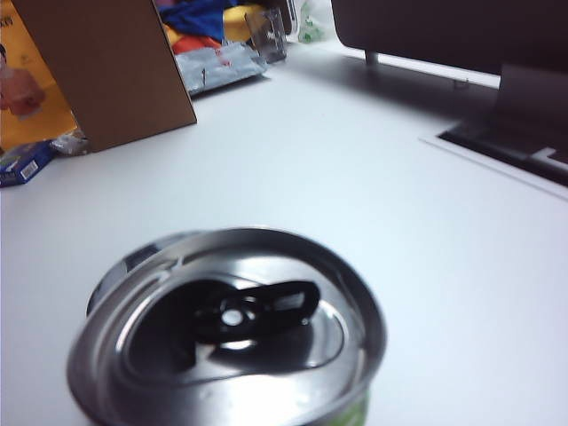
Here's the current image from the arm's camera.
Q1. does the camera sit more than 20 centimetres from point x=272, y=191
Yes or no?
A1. Yes.

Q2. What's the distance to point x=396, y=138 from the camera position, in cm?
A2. 47.4 centimetres or so.

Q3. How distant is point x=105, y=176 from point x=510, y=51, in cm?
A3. 54.5 centimetres

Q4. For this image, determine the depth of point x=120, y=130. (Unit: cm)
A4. Approximately 64.8 centimetres.

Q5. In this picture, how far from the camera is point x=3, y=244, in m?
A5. Close to 0.473 metres.

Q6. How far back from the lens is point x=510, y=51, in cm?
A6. That's 46.7 centimetres.

